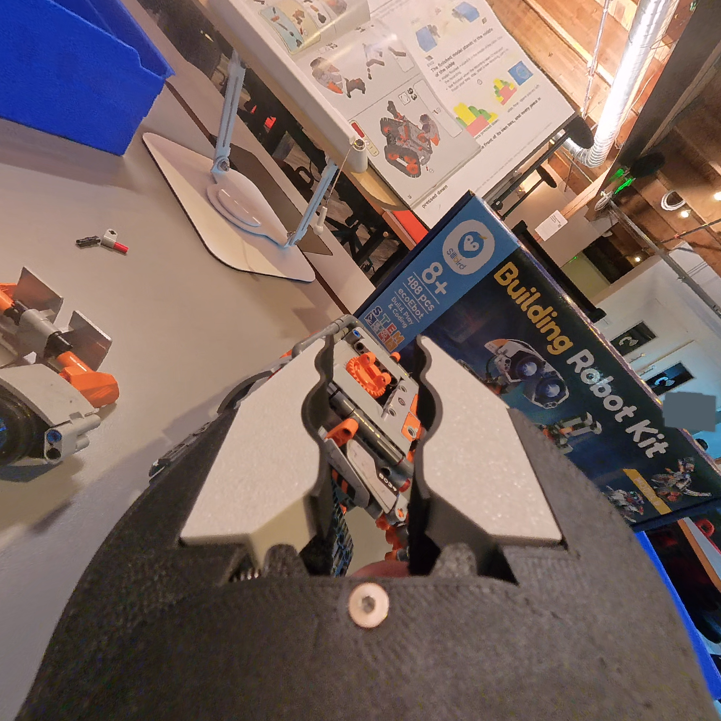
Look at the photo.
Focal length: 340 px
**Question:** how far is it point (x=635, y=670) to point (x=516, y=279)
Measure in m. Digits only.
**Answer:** 0.287

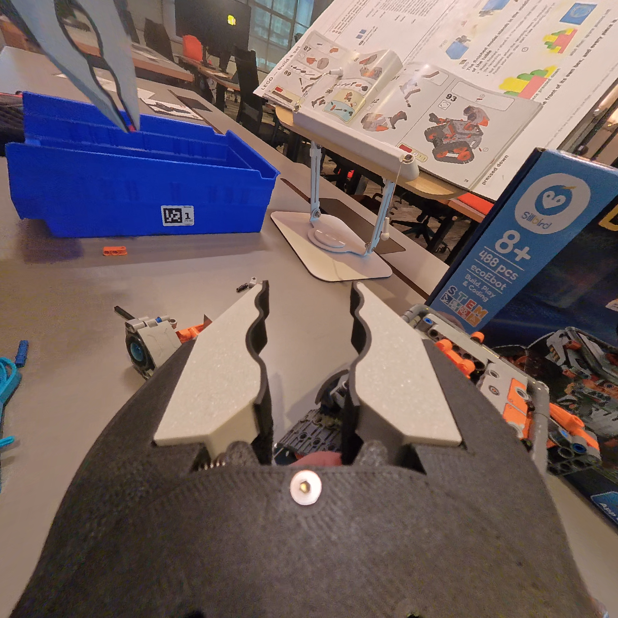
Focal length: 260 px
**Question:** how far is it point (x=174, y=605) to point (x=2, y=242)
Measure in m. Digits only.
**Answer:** 0.413

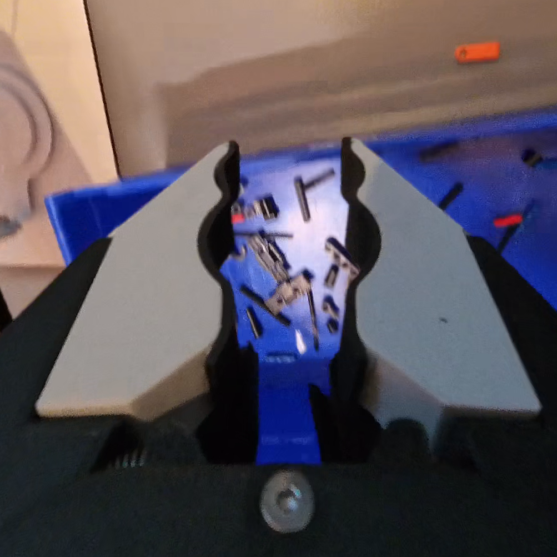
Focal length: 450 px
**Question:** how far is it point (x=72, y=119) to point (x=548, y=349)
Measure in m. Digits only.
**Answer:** 0.324

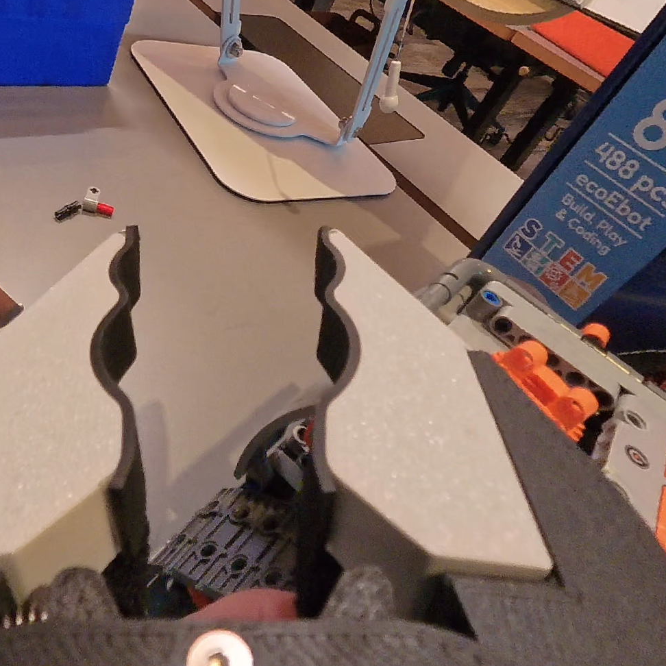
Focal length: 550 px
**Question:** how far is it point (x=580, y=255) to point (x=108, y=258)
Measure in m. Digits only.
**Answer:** 0.252

